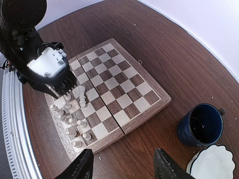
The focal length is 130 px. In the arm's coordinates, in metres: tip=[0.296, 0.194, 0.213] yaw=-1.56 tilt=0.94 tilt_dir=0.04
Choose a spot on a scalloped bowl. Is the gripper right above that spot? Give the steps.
Scalloped bowl: pixel (212, 162)
Where the gripper would land: (127, 155)
Offset right in the image ≈ 0.196 m
Offset up in the image ≈ -0.045 m
Image right, in the arm's axes = (cos(yaw), sin(yaw)) = (cos(-1.56), sin(-1.56)) = (0.011, -1.000)
Image up, in the arm's axes = (-sin(yaw), cos(yaw)) = (1.000, 0.011)
Move = offset right · image right + offset up · image up = 0.196 · (0.011, -1.000) + (-0.045) · (1.000, 0.011) = (-0.043, -0.196) m
Goal = tip + move = (0.296, 0.194) + (-0.043, -0.196) = (0.253, -0.002) m
Length of the move = √((-0.043)² + (-0.196)²) = 0.201 m
Lined up (within 0.02 m)? 0.201 ≥ 0.02, so no
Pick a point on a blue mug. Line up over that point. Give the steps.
Blue mug: pixel (201, 124)
Where the gripper would land: (127, 155)
Offset right in the image ≈ 0.192 m
Offset up in the image ≈ 0.054 m
Image right, in the arm's axes = (cos(yaw), sin(yaw)) = (cos(-1.56), sin(-1.56)) = (0.011, -1.000)
Image up, in the arm's axes = (-sin(yaw), cos(yaw)) = (1.000, 0.011)
Move = offset right · image right + offset up · image up = 0.192 · (0.011, -1.000) + 0.054 · (1.000, 0.011) = (0.056, -0.191) m
Goal = tip + move = (0.296, 0.194) + (0.056, -0.191) = (0.352, 0.003) m
Length of the move = √(0.056² + (-0.191)²) = 0.199 m
Lined up already (within 0.02 m)? 0.199 ≥ 0.02, so no
